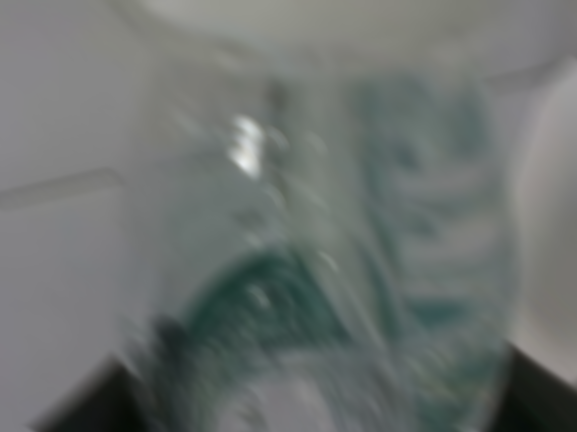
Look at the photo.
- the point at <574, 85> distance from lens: 0.243 metres
